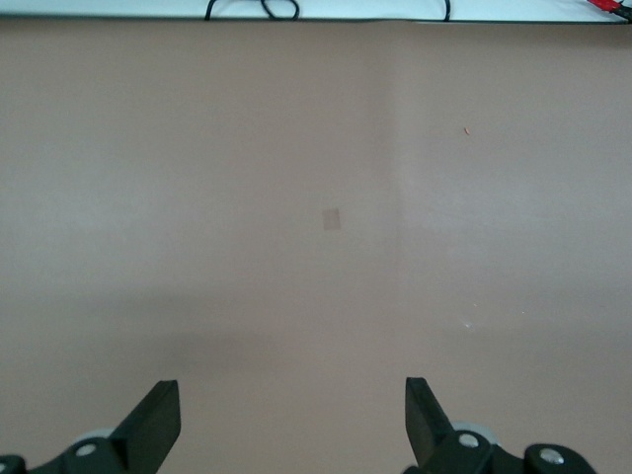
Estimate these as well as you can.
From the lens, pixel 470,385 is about 545 millimeters away.
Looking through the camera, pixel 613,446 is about 547 millimeters away.
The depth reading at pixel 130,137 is 538 millimeters.
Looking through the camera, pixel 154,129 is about 538 millimeters away.
